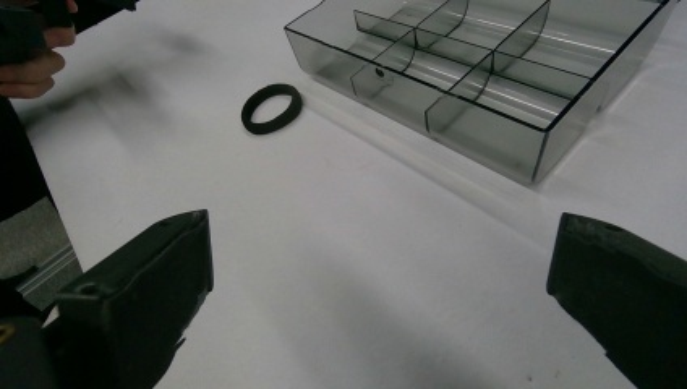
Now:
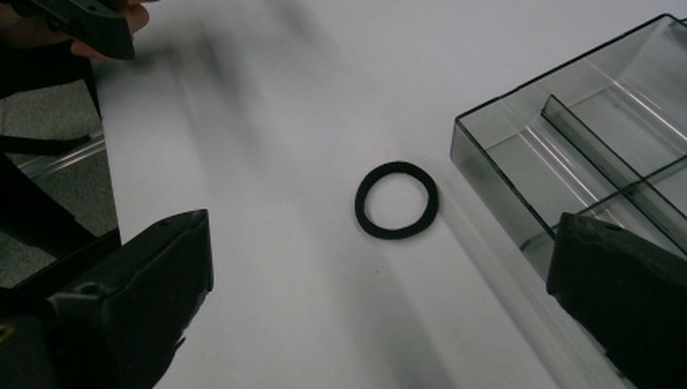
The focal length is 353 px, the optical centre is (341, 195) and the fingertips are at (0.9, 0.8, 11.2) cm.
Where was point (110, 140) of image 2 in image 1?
[44, 160]
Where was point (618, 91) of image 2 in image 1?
[411, 7]
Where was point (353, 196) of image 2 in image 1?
[240, 119]
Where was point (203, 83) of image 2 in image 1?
[119, 100]
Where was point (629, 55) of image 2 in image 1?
out of view
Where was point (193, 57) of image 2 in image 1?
[109, 88]
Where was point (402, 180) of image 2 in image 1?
[274, 99]
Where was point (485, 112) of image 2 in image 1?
[306, 22]
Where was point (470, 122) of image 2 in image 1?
[298, 26]
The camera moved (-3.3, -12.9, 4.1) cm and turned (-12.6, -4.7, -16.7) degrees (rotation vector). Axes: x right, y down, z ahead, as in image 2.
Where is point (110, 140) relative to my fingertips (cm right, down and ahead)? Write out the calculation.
Match in image 1: (44, 160)
Lens distortion: small
Corrected for the turn = (44, 160) rotated by (12.6, 4.7, 16.7) degrees = (104, 2)
Parallax in y = 2 - 140 = -138 px
Pixels from centre = 2 - 195 = -193 px
Depth = (focal length * move down - pixels from centre * move ahead) / parallax = (353 * (-12.9) - (-193) * 4.1) / (-138) = (-4553.7 - (-791.3)) / (-138) = -3762.4 / (-138) = 27.3 cm
Right of the camera: about -18.1 cm
Down from the camera: about -4.3 cm
From the fingertips = (right, down, depth) - fingertips = (-18.1, -4.3, 27.3) - (0.9, 0.8, 11.2) = (-19.0, -5.1, 16.1) cm
Would closing now pinch that exact spot? no
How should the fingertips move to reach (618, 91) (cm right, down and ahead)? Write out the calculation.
Match in image 1: (411, 7)
Lens distortion: small
Corrected for the turn = (411, 7) rotated by (12.6, 4.7, 16.7) degrees = (529, -74)
Parallax in y = -74 - 91 = -165 px
Pixels from centre = -74 - 195 = -269 px
Depth = (focal length * move down - pixels from centre * move ahead) / parallax = (353 * (-12.9) - (-269) * 4.1) / (-165) = (-4553.7 - (-1102.9)) / (-165) = -3450.8 / (-165) = 20.9 cm
Right of the camera: about 16.6 cm
Down from the camera: about -6.2 cm
From the fingertips = (right, down, depth) - fingertips = (16.6, -6.2, 20.9) - (0.9, 0.8, 11.2) = (15.7, -7.0, 9.7) cm
Would closing now pinch that exact spot? no
